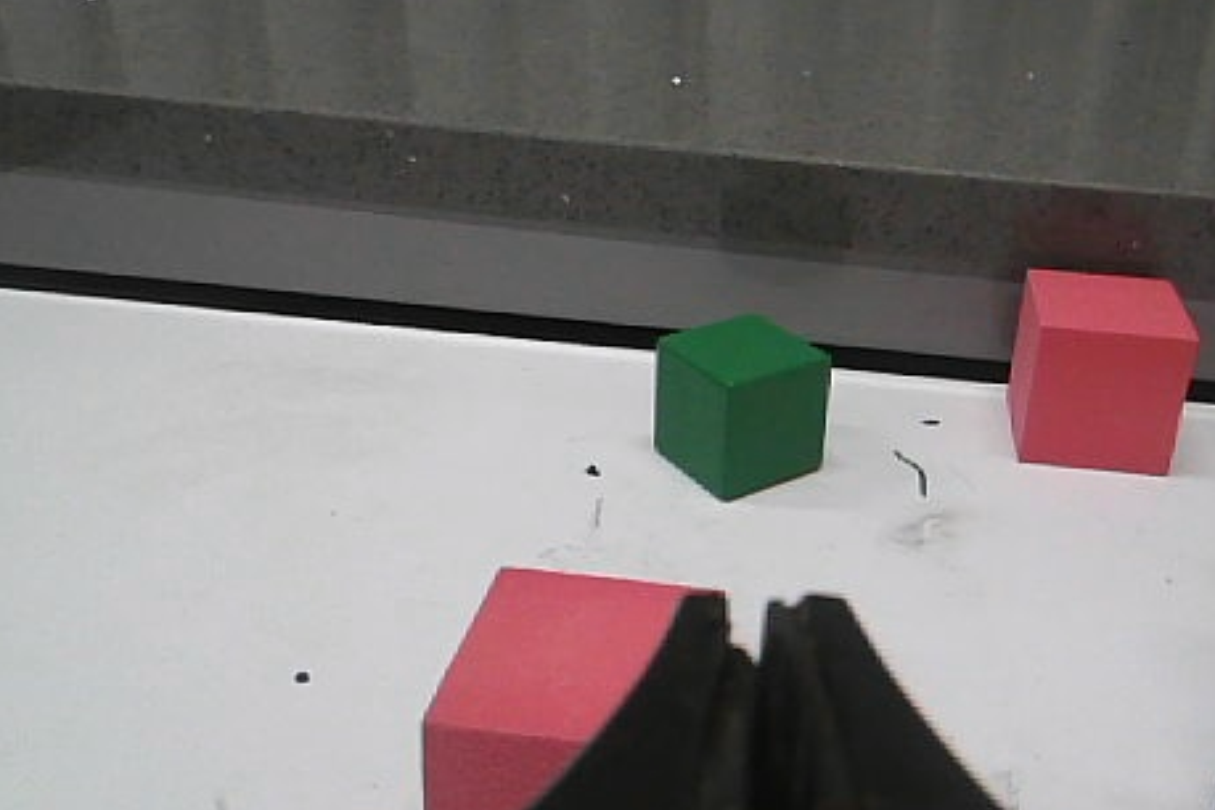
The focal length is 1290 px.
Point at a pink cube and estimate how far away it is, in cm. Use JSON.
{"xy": [1107, 345], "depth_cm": 48.9}
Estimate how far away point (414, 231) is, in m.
0.58
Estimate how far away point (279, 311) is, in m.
0.60
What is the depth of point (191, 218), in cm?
58.2
